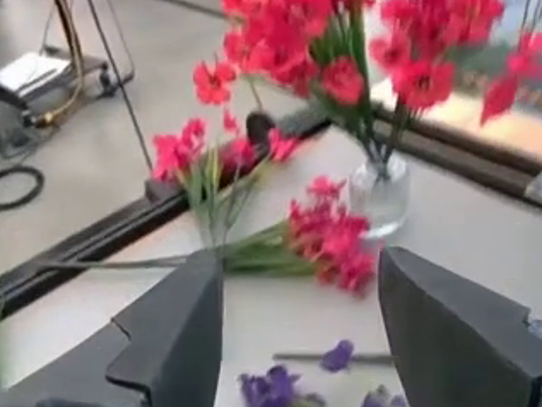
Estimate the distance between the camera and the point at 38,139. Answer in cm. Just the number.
267.0
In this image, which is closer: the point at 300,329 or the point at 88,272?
point at 300,329
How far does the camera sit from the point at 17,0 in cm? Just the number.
429.5
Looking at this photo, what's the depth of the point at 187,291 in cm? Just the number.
8.3
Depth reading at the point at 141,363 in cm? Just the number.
6.3
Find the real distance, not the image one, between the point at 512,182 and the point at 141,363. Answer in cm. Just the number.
62.0
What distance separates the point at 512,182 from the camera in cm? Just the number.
61.6
